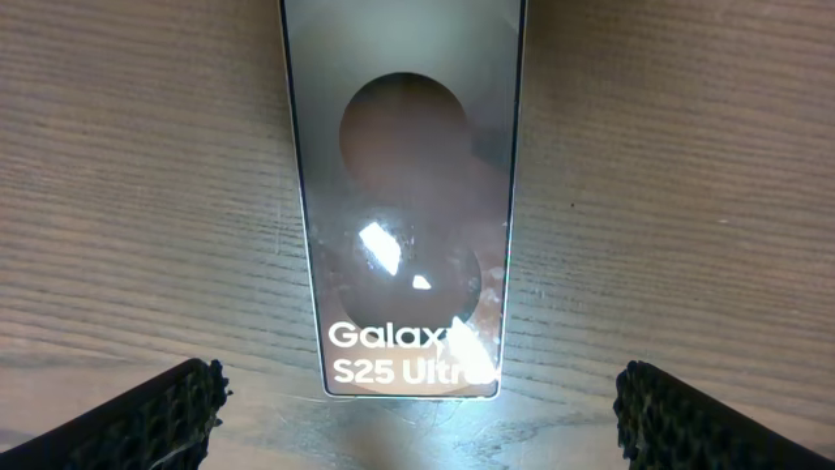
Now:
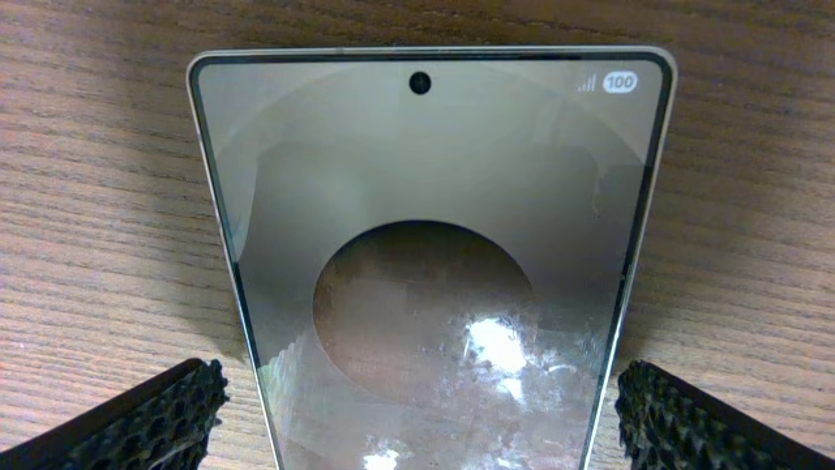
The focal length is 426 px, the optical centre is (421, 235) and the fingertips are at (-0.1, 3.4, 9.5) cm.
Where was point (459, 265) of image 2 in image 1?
[424, 109]
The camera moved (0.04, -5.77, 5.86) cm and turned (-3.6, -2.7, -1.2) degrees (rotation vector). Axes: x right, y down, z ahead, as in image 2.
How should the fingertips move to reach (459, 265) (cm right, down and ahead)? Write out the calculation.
Same point in image 1: (424, 109)
Lens distortion: small
Corrected for the turn = (424, 109) rotated by (3.6, 2.7, 1.2) degrees = (447, 79)
Parallax in y = 79 − 265 = -186 px
Pixels from centre = 79 − 235 = -156 px
Depth = (focal length × move down − pixels from centre × move ahead) ÷ parallax = (426 × (-5.77) − (-156) × 5.86) ÷ (-186) = (-2458.02 − (-914.16)) ÷ (-186) = -1543.86 ÷ (-186) = 8.3 cm
Right of the camera = (x − centre x) × depth ÷ focal length = (459 − 421) × 8.3 ÷ 426 = 0.7 cm
Down from the camera = (y − centre y) × depth ÷ focal length = (265 − 235) × 8.3 ÷ 426 = 0.6 cm
Offset = (right, down, depth) − fingertips = (0.7, 0.6, 8.3) − (-0.1, 3.4, 9.5) = (0.8, -2.8, -1.2) cm
Would the fingertips close on that exact spot? no
